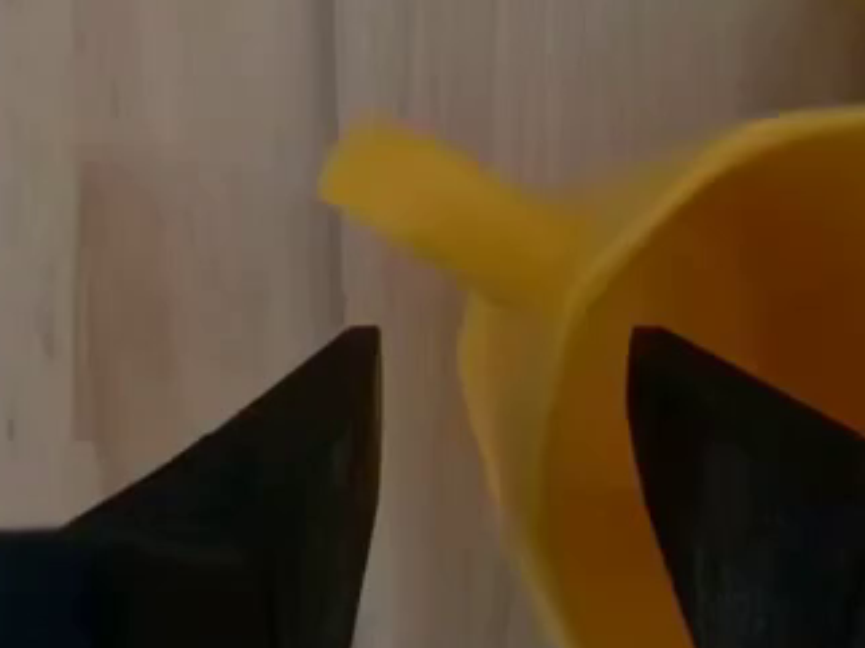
The move that takes the tool tip to the handle at pixel (423,216), in its own frame, is 1.2 cm to the left, 2.0 cm up and 0.5 cm forward.
